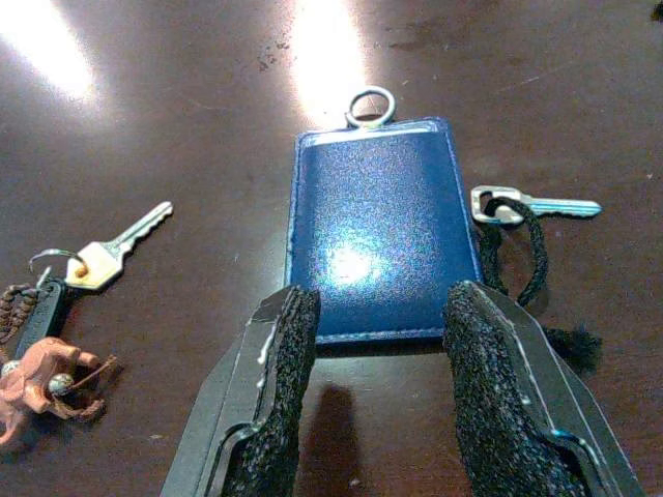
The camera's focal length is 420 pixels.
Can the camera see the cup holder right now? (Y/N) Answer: N
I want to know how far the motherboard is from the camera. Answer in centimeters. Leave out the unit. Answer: Can't see any motherboard
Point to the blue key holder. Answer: 373,229
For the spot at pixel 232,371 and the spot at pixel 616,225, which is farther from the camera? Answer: spot at pixel 616,225
